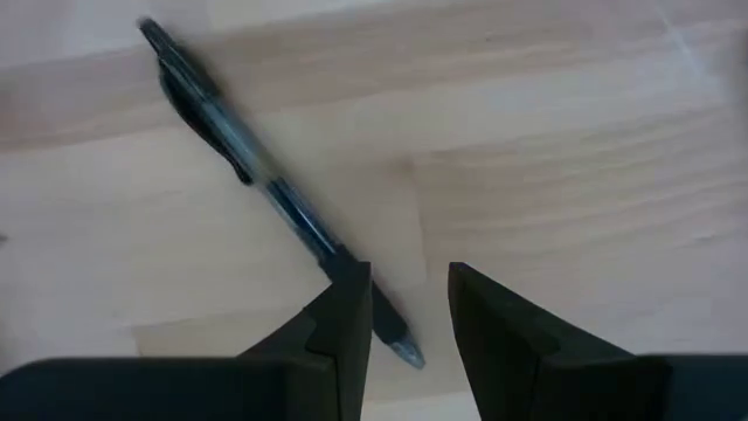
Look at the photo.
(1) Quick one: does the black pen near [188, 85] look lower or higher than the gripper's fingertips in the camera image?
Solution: Higher.
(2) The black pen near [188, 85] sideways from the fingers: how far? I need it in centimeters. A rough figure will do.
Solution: 7 centimeters left.
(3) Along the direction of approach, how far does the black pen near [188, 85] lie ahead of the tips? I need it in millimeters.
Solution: 31 millimeters.
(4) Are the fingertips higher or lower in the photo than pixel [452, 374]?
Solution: Higher.
